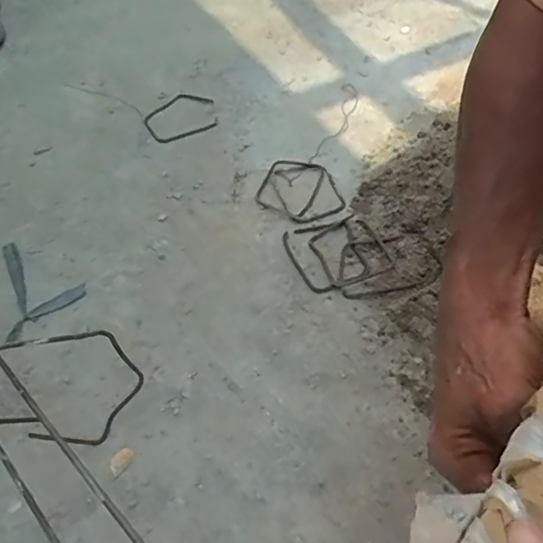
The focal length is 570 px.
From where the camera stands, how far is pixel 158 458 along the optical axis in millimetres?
530

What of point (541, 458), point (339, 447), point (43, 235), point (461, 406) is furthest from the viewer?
point (43, 235)

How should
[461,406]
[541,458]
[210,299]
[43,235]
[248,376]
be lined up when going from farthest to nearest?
[43,235]
[210,299]
[248,376]
[461,406]
[541,458]

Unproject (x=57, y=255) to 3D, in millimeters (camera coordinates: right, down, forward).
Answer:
(-262, -20, 701)

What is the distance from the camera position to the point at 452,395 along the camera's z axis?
0.955 ft

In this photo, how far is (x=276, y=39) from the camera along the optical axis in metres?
1.069

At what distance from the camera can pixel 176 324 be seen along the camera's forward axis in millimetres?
633

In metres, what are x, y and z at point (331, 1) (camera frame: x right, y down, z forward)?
(0.119, -0.541, 1.149)

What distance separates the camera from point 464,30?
40.40 inches

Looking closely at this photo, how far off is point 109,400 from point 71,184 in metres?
0.356

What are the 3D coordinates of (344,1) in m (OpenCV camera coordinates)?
(0.145, -0.539, 1.143)

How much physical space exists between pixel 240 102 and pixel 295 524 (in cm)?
65.0

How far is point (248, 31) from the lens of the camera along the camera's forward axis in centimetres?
108.1

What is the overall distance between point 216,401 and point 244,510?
0.111 m

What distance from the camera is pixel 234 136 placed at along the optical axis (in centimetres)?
85.1

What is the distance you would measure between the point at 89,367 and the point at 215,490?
193mm

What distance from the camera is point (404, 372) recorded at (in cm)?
57.9

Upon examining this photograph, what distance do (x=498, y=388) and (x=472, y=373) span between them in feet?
0.049

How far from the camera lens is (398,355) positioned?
590 mm

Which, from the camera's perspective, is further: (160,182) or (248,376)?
(160,182)

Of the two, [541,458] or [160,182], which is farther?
[160,182]

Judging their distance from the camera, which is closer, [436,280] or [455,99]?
[436,280]

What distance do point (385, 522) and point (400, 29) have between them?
0.896m
